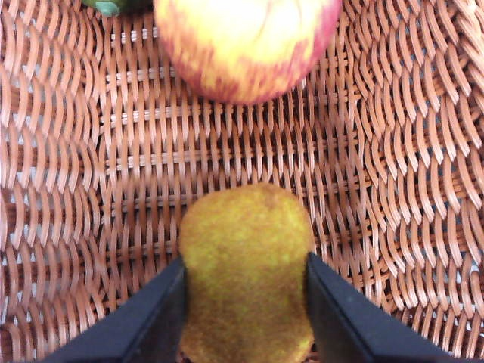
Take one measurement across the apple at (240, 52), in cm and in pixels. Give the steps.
True span: about 6.1 cm
Endpoints: (165, 52), (324, 52)
Apparent span = 324 - 165 = 159 px
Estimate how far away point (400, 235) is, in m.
0.157
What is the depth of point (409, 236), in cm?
15.4
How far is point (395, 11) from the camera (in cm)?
16.0
